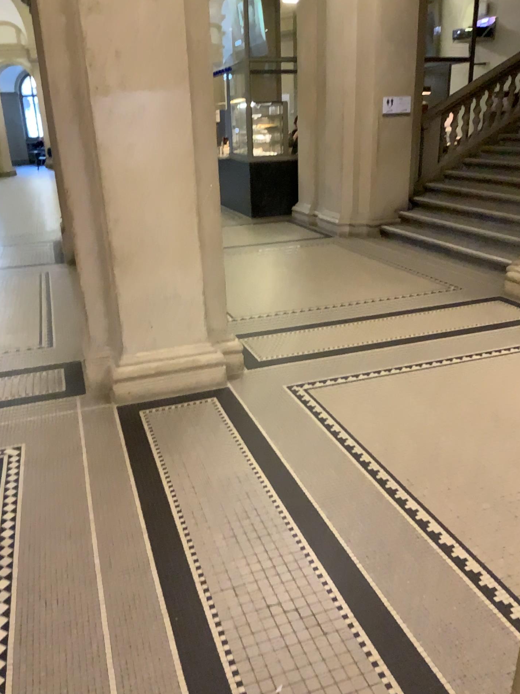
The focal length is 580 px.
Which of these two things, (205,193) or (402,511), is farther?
(205,193)

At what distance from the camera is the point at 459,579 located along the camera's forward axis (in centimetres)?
209

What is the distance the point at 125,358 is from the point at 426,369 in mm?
1925

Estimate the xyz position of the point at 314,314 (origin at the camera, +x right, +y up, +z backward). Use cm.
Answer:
(44, 27, -474)

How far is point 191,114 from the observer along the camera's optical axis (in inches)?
126

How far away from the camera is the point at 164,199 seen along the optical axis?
331cm

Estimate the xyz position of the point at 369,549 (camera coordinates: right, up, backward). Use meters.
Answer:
(0.42, -0.77, -2.25)

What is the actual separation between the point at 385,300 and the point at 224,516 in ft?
9.80

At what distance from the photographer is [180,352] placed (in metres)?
3.64

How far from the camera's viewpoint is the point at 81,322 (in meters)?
4.89

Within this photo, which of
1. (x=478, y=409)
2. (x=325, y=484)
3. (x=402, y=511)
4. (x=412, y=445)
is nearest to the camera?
(x=402, y=511)

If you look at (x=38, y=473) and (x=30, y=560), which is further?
(x=38, y=473)

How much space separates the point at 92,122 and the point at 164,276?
912mm

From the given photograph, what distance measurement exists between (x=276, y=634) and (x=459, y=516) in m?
0.94

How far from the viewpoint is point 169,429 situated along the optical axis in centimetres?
321

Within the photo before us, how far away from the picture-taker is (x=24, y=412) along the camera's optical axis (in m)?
3.43

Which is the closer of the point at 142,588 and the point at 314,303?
the point at 142,588

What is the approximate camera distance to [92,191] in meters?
3.29

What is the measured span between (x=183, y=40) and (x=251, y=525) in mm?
2468

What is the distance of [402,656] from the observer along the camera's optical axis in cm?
181

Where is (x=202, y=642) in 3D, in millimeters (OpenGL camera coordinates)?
(-184, -946, -1885)

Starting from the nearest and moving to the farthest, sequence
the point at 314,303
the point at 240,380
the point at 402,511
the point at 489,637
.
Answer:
the point at 489,637 < the point at 402,511 < the point at 240,380 < the point at 314,303

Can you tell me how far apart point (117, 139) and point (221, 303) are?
3.98 feet
